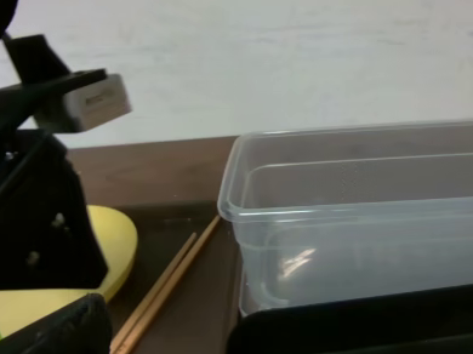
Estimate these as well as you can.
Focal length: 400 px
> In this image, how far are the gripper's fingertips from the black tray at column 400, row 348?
20.1cm
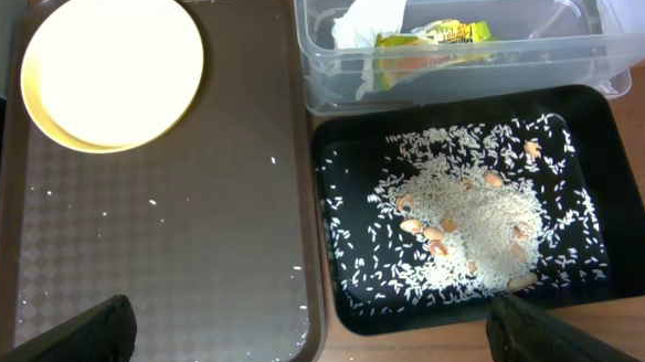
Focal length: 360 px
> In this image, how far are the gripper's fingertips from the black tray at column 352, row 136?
27.6cm
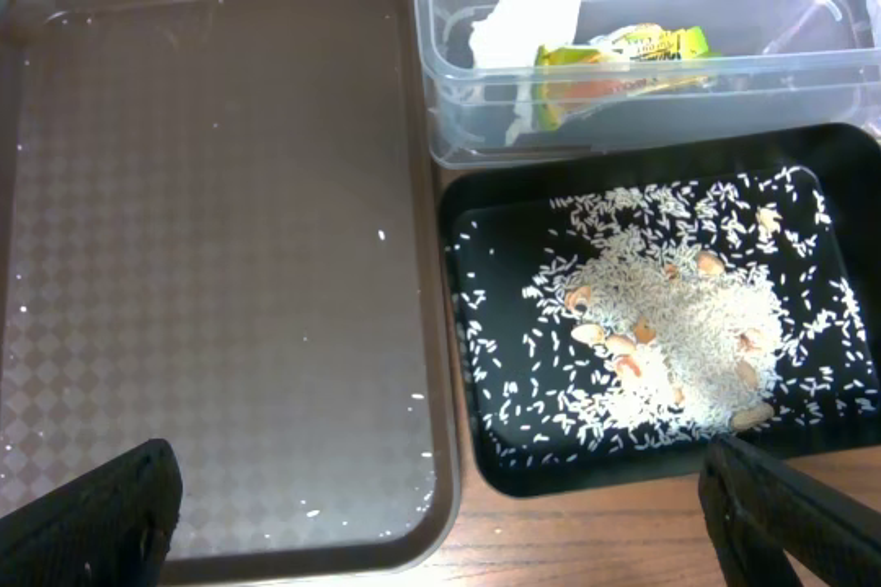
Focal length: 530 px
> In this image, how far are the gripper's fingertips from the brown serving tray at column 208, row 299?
28.7cm
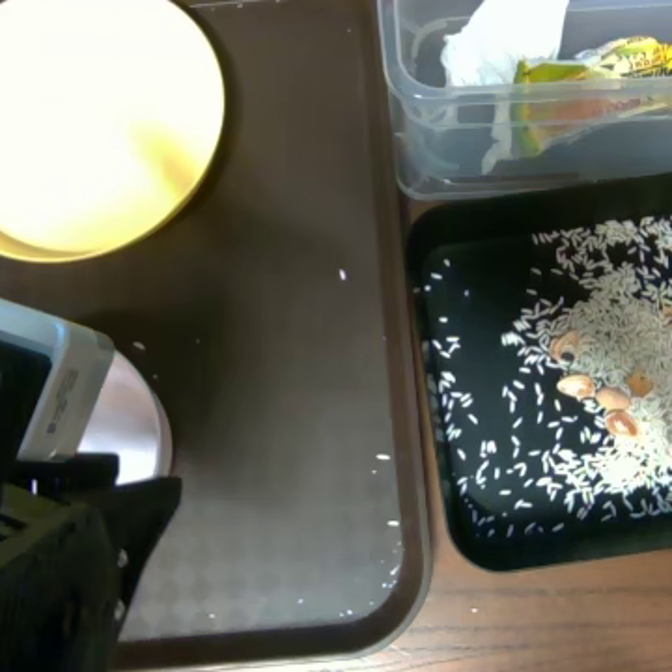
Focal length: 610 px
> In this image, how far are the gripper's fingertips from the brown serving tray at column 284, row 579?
25.1cm
